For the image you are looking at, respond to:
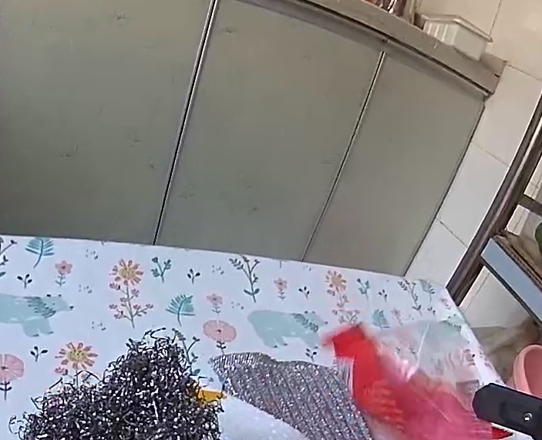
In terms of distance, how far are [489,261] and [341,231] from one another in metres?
0.555

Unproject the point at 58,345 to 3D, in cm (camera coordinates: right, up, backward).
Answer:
(-11.5, -6.6, -23.3)

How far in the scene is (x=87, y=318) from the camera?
0.851 ft

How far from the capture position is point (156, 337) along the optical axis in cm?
26.8

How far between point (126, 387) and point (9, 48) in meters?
0.807

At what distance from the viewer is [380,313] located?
0.393 metres

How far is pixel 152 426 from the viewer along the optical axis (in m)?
0.133

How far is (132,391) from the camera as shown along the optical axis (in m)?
0.138

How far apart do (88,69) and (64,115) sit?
0.100 meters

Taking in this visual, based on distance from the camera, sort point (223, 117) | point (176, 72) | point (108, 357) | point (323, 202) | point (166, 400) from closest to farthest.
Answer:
point (166, 400)
point (108, 357)
point (176, 72)
point (223, 117)
point (323, 202)

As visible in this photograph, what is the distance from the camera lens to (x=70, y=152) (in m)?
0.871

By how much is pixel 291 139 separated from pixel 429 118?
1.248ft

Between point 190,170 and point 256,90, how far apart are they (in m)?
0.220

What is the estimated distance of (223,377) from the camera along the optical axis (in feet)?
0.813

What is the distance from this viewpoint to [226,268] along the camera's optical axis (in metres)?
0.347

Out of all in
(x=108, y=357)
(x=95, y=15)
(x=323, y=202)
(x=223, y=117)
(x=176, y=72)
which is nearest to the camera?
(x=108, y=357)

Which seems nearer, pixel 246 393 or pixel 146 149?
pixel 246 393

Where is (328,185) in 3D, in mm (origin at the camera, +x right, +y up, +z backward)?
(138, 86, -1146)

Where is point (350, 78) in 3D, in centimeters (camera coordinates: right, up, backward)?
(18.5, 31.7, -102.3)

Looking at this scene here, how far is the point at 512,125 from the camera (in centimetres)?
112.7

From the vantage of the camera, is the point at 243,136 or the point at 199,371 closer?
the point at 199,371

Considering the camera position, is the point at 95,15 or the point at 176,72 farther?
the point at 176,72

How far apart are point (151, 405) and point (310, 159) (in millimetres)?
983
